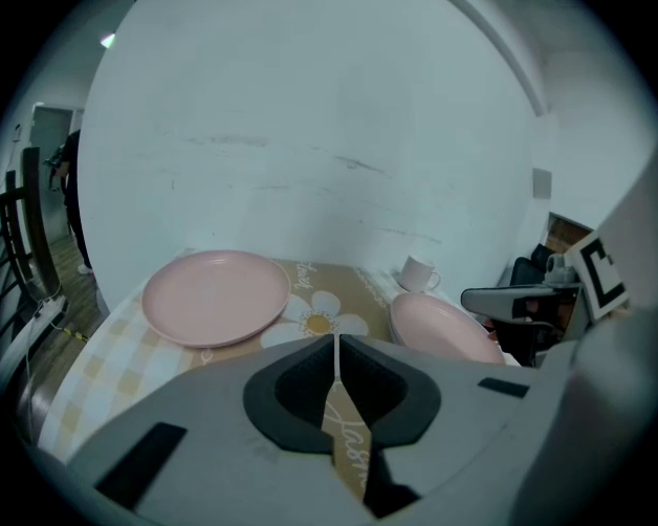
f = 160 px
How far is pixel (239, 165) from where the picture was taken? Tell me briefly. Close to 30.6 cm.
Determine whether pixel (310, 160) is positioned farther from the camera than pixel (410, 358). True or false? True
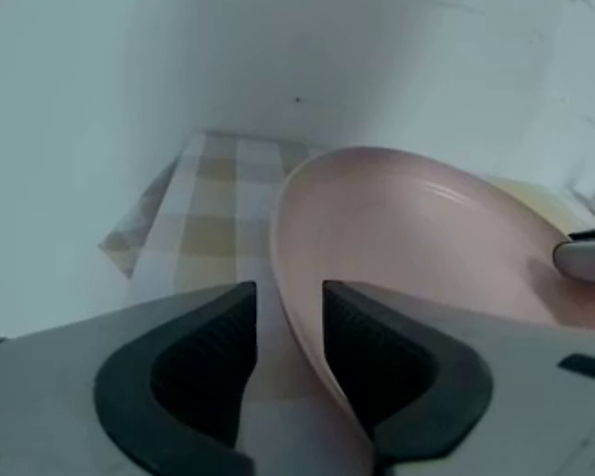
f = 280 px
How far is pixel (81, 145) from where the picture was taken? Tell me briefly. Close to 23.5 cm.
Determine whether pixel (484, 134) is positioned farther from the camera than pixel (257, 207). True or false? True
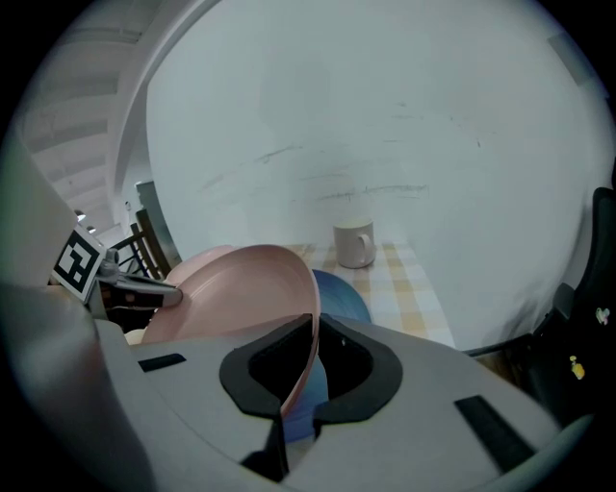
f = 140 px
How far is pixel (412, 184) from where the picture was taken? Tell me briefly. Close to 30.0 cm.
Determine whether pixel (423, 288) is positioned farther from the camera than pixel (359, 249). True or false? False
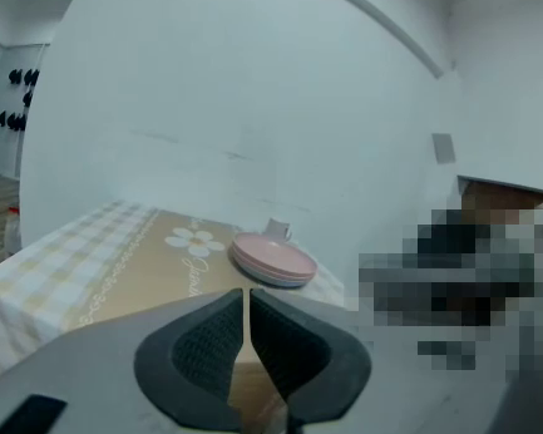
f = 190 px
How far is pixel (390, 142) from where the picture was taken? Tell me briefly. Close to 97.0 cm.
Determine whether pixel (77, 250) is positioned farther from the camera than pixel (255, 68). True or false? False
